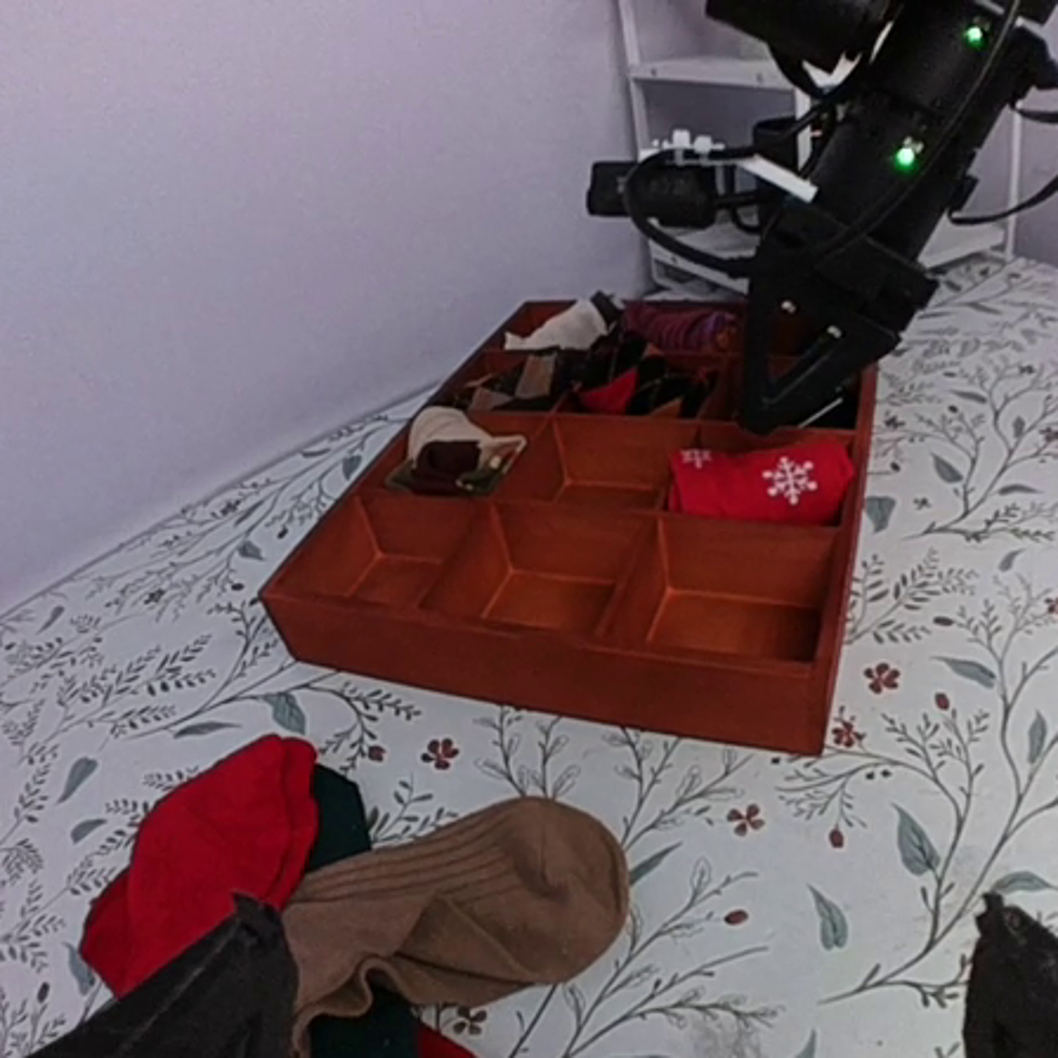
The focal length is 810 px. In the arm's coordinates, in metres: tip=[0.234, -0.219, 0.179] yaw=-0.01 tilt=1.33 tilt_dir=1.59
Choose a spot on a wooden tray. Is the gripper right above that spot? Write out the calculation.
Wooden tray: at (565, 596)
Going straight down, the gripper lands: below the picture
Error right in the picture ~ -0.050 m
Error up in the picture ~ 0.260 m
Picture right, in the arm's axes = (cos(yaw), sin(yaw)) = (cos(-0.01), sin(-0.01)) = (1.000, -0.010)
Picture up, in the arm's axes = (-sin(yaw), cos(yaw)) = (0.010, 1.000)
Move = error right * picture right + error up * picture up = -0.050 * (1.000, -0.010) + 0.260 * (0.010, 1.000) = (-0.047, 0.261) m
New position = tip + move = (0.234, -0.219) + (-0.047, 0.261) = (0.187, 0.042) m
Distance to move = sqrt((-0.047)**2 + 0.261**2) = 0.265 m
Lined up (within 0.02 m)? 0.265 >= 0.02, so no
